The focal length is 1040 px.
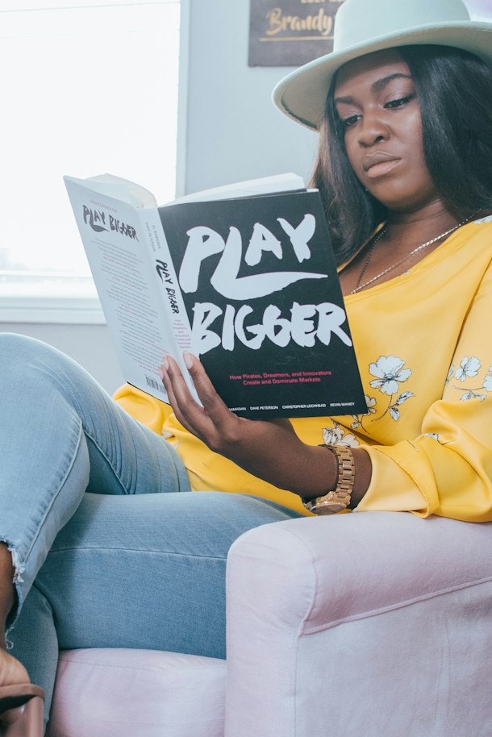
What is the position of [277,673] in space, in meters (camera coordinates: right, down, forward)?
(0.02, 0.24, 0.81)

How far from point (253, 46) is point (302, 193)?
1.16 meters

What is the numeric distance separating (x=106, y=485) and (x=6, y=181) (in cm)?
128

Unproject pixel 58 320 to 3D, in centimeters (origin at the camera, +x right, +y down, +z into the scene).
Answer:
(-37, -9, 209)

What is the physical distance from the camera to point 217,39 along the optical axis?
6.51 feet

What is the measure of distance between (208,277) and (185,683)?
0.36 m

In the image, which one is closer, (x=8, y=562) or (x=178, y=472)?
(x=8, y=562)

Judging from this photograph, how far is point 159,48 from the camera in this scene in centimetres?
212

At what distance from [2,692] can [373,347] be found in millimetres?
634

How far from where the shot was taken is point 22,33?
87.5 inches

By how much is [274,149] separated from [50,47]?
59 cm

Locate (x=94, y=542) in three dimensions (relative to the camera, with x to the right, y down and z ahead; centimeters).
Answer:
(-15, 17, 100)

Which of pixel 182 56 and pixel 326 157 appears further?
pixel 182 56

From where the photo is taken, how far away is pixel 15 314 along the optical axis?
2127 millimetres

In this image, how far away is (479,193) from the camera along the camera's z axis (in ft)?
4.17

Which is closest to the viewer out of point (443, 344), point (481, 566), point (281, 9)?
point (481, 566)

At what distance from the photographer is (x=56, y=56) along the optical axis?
2.20 m

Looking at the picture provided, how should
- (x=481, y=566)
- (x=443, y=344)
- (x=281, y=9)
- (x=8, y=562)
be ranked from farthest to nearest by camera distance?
1. (x=281, y=9)
2. (x=443, y=344)
3. (x=481, y=566)
4. (x=8, y=562)

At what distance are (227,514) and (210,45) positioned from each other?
121 cm

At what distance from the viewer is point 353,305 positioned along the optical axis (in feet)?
4.15

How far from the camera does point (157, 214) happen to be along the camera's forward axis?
943 mm

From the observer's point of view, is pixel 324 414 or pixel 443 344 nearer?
pixel 324 414

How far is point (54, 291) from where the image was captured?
2198 mm
